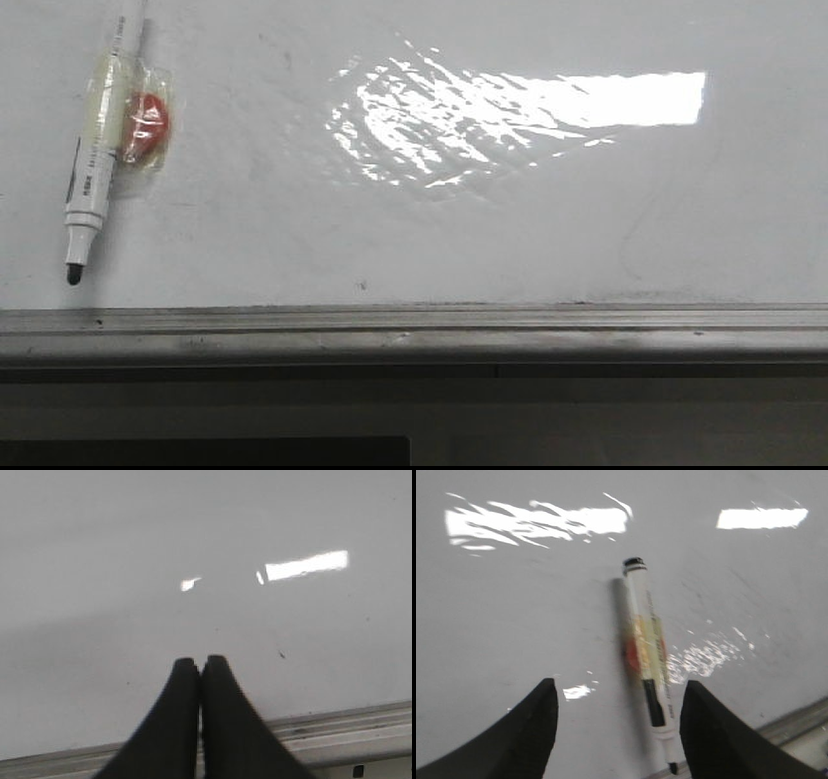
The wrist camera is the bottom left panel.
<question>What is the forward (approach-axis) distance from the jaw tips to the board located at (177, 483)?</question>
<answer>Close to 10 centimetres.</answer>
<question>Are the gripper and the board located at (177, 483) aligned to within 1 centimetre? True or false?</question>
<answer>false</answer>
